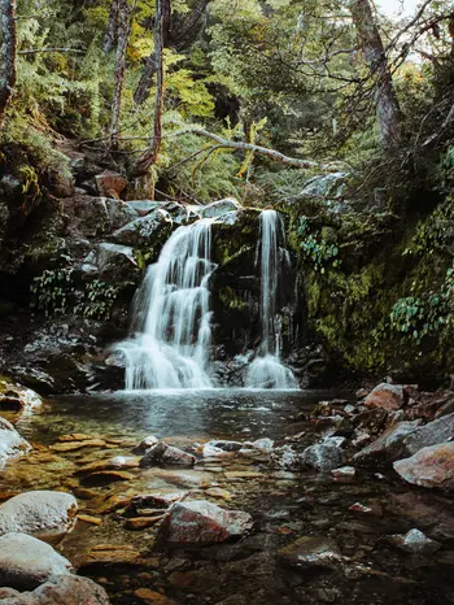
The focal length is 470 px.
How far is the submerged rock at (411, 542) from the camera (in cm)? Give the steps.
Opposite edges: (390, 543), (436, 541)
True size ≈ 26.1 cm
Size in pixels = √((436 − 390)² + (543 − 541)²) = 46 px
Depth = focal length × true size ÷ size in pixels = 470 × 26.1 ÷ 46 = 266.7 cm
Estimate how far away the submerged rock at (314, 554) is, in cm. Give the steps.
Opposite edges: (277, 552), (341, 555)
True size ≈ 34.6 cm
Size in pixels = √((341 − 277)² + (555 − 552)²) = 64 px
Depth = focal length × true size ÷ size in pixels = 470 × 34.6 ÷ 64 = 254.1 cm
